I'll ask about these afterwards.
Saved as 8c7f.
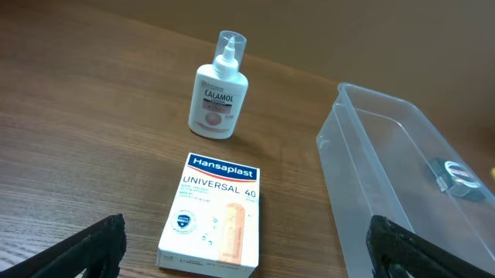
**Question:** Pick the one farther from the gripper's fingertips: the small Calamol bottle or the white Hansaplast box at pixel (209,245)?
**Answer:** the small Calamol bottle

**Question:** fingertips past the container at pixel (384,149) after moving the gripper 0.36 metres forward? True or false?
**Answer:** true

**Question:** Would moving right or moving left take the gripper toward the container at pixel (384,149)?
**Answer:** right

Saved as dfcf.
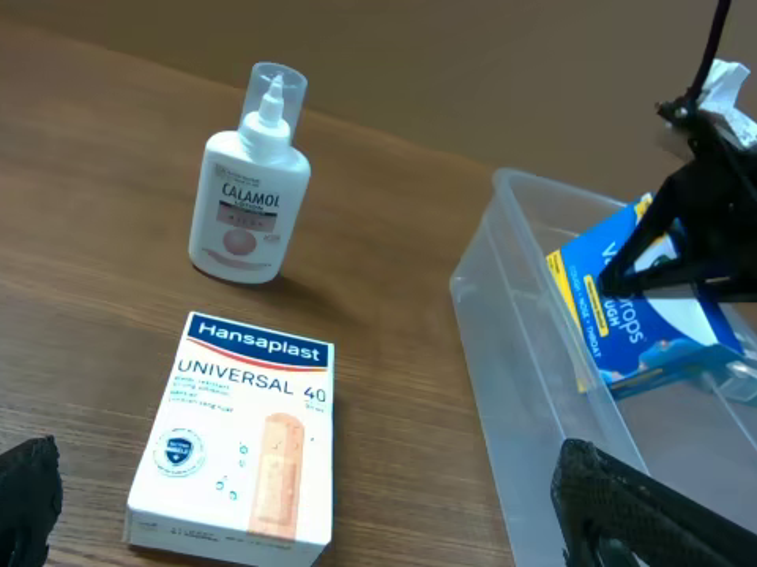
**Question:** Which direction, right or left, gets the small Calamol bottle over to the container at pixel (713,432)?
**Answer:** right

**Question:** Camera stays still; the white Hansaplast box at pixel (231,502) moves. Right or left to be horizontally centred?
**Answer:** right

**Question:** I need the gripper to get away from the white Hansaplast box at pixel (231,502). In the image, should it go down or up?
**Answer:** up

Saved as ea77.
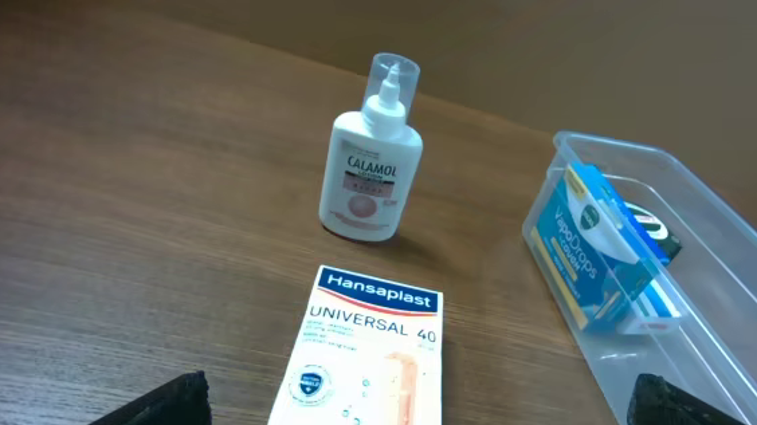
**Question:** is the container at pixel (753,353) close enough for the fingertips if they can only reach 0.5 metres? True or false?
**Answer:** true

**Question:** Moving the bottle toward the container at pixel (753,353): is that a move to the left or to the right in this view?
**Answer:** right

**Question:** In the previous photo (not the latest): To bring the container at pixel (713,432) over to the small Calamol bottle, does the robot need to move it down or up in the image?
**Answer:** up

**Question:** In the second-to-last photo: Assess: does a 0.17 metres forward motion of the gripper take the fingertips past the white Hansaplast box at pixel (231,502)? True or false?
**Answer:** true

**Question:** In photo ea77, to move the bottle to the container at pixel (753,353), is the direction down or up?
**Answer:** down

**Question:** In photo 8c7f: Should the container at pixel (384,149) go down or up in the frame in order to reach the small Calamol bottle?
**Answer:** up

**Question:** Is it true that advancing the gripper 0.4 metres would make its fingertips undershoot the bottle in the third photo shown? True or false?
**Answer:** false

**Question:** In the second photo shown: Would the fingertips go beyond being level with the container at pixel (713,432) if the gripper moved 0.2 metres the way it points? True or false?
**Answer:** true

